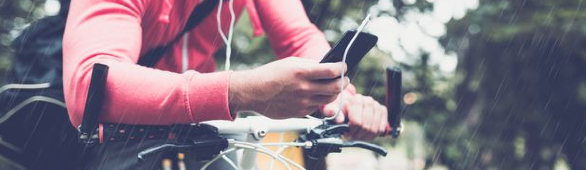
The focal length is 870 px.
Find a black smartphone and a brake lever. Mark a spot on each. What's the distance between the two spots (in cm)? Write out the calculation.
Black smartphone: at (354, 49), depth ≈ 131.5 cm
Brake lever: at (159, 149), depth ≈ 134.2 cm
Gap across the image ≈ 33.5 cm
Depth gap = 134.2 - 131.5 = 2.7 cm
Distance = √(gap across the image² + depth gap²) = √(33.5² + 2.7²) = 33.6 cm
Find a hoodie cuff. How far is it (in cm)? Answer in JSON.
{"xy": [208, 96], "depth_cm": 136.8}
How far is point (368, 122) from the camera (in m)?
1.729
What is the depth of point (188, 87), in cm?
137.9
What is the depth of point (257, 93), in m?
1.359
